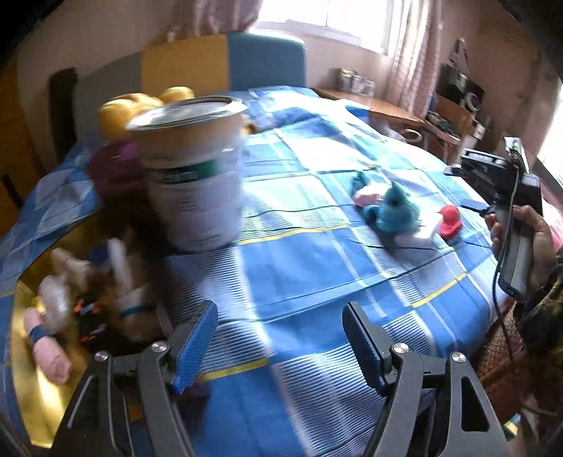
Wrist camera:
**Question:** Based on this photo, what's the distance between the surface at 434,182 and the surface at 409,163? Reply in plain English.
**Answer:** Around 3.6 inches.

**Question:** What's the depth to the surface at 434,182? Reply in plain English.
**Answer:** Maybe 18.0 inches.

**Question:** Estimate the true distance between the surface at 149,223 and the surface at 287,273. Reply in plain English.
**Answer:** Roughly 8.6 inches.

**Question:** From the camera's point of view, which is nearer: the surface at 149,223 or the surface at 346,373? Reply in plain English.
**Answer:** The surface at 346,373, I think.

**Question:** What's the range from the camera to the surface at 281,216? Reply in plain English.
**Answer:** It's 12.4 inches away.

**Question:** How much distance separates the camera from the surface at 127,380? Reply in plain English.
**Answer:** Looks like 2.2 inches.

